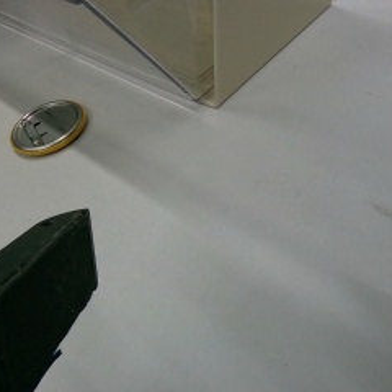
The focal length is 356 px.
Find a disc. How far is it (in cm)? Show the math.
Position in the image: (49, 126)
Edges: (13, 145), (83, 110)
Size in pixels = √((83 - 13)² + (145 - 110)²) = 78 px
Real size ≈ 4.2 cm
Depth = focal length · real size / size in pixels = 356 · 4.2 / 78 = 19.2 cm
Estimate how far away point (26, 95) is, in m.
0.23
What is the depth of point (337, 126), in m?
0.17
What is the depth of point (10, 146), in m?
0.20
